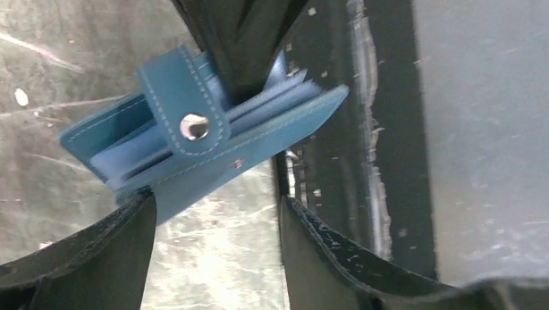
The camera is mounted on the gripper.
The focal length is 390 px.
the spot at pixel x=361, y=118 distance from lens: 27 centimetres
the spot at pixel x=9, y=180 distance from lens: 17 centimetres
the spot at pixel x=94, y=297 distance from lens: 8 centimetres
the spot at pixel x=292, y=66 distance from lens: 25 centimetres
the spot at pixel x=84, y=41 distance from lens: 19 centimetres
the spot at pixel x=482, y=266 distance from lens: 33 centimetres
